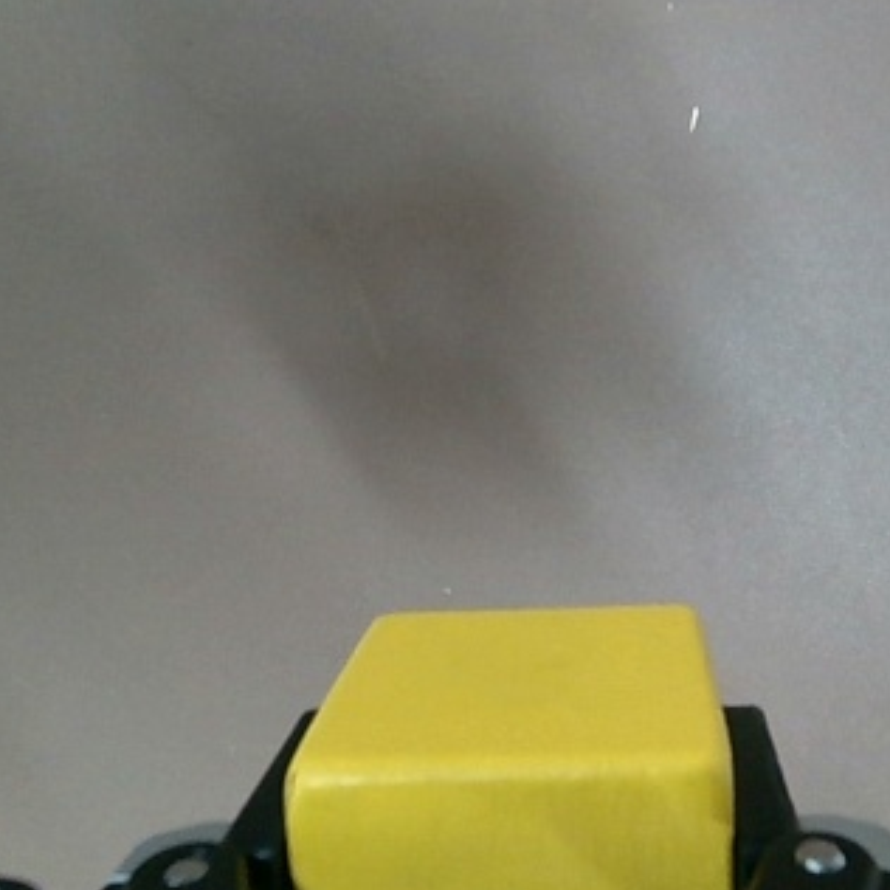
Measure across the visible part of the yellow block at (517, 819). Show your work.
True size ≈ 4.8 cm
Opposite edges: (288, 819), (730, 819)
Apparent size = 730 - 288 = 442 px
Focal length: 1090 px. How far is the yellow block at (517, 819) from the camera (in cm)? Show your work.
Distance = focal length × true size / apparent size = 1090 × 4.8 / 442 = 11.8 cm
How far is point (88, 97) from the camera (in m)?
0.297
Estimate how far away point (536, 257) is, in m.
0.300
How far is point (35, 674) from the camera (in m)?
0.319
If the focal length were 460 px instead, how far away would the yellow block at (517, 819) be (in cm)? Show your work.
Distance = focal length × true size / apparent size = 460 × 4.8 / 442 = 5.0 cm
